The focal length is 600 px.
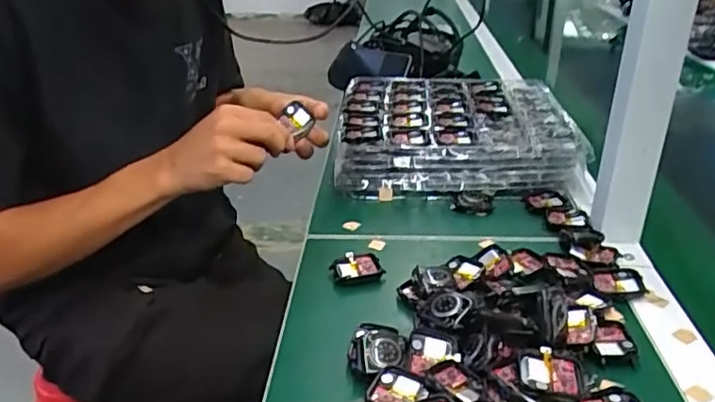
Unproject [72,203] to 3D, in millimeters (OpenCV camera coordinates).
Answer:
(-306, 3, 639)

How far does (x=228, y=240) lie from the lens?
2.859ft

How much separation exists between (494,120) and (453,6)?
161.1 centimetres

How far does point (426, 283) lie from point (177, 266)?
409 millimetres

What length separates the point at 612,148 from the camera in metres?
0.569

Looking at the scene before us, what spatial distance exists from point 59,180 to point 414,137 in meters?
0.393

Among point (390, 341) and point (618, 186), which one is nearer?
point (390, 341)

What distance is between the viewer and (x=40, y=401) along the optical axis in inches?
33.37

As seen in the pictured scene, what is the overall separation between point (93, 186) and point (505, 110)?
50.0 cm

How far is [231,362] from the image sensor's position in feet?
2.137

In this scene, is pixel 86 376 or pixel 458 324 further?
pixel 86 376

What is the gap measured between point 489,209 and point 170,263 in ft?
1.396

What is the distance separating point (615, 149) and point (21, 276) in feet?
2.060

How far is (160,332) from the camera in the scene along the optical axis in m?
0.671

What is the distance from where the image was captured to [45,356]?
0.730 metres

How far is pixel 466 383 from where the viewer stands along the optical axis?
419 millimetres

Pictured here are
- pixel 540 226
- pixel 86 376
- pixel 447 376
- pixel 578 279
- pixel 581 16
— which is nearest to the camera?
pixel 447 376

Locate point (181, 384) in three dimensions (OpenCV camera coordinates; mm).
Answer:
(-197, 206, 669)

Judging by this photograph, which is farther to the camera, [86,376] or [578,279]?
[86,376]

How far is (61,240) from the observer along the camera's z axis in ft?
2.088

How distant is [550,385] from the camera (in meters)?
0.395

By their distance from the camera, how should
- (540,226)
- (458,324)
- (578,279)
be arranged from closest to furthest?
(458,324) → (578,279) → (540,226)

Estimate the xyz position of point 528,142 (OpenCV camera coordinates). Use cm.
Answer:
(19.8, -6.8, 69.0)
